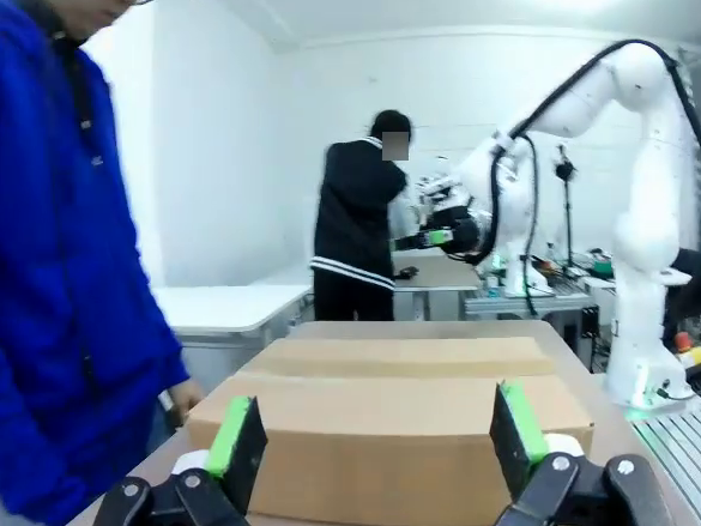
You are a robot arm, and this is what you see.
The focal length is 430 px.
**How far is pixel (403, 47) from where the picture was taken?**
Looks like 268.6 cm.

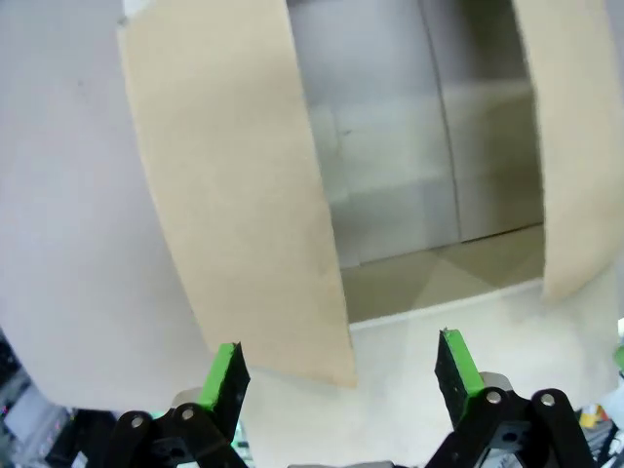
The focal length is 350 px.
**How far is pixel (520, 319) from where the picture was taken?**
Looks like 24.2 cm.

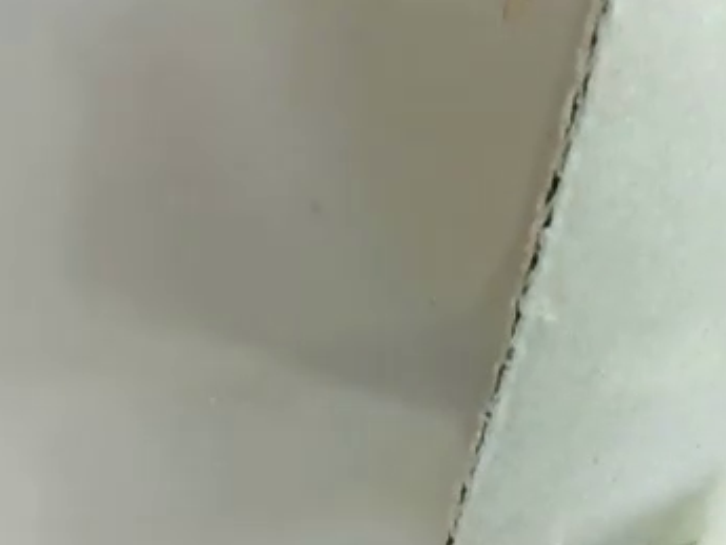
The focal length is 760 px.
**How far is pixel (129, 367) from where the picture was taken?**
Looks like 23.2 cm.

